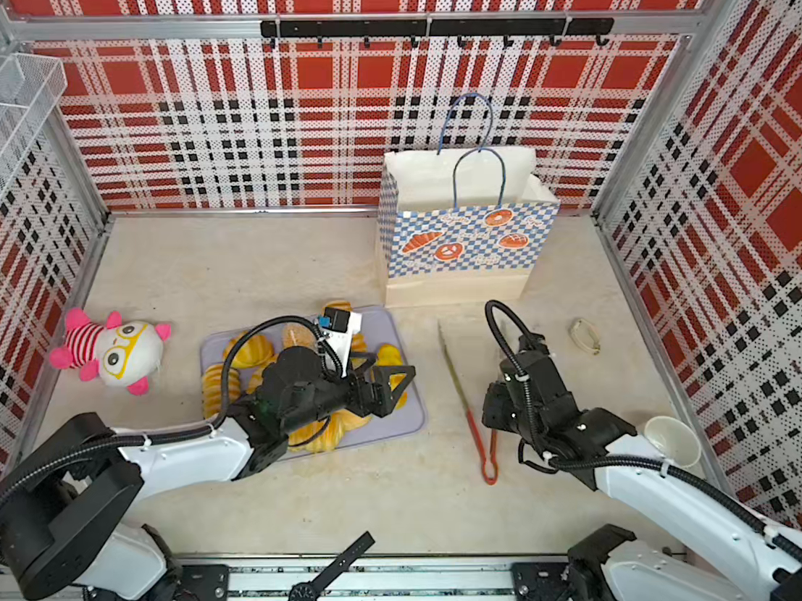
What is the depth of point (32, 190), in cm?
101.8
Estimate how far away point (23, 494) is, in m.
0.454
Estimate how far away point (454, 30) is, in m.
0.901
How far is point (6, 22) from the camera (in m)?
0.888
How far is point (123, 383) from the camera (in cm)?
91.9
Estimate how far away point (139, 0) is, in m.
0.892
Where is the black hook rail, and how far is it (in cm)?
(365, 30), 89.9 cm
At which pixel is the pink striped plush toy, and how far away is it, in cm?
(117, 351), 91.7 cm
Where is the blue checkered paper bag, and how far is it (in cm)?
(463, 219), 88.8 cm
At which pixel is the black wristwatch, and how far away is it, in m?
(303, 598), 0.741 m
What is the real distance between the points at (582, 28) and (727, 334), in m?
0.570
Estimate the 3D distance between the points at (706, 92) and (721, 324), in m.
0.407
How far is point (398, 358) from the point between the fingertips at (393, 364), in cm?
17.6
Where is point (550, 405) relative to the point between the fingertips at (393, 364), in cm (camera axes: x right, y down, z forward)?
17.3, 2.1, -15.3
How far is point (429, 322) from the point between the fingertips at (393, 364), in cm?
24.3
